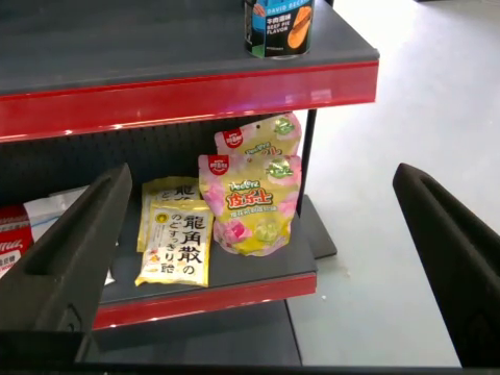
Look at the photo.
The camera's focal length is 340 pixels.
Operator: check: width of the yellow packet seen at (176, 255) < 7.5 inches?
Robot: Yes
